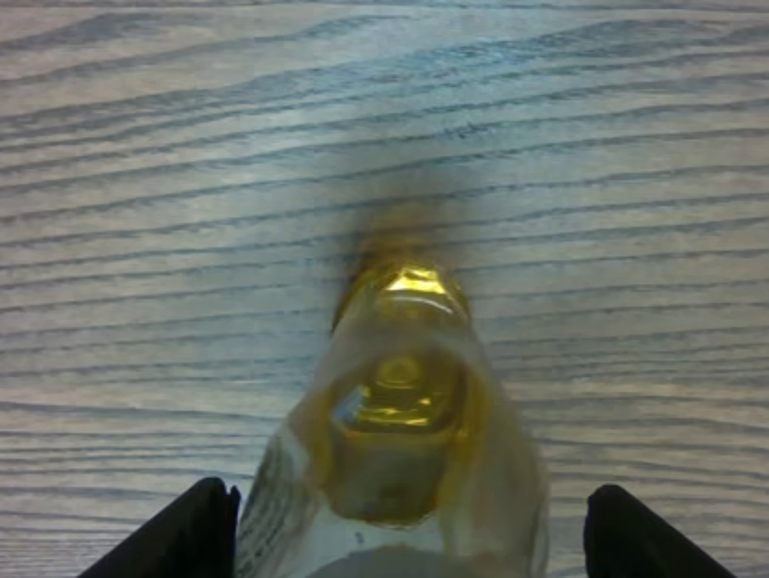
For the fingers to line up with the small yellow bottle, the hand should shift 4 mm left.
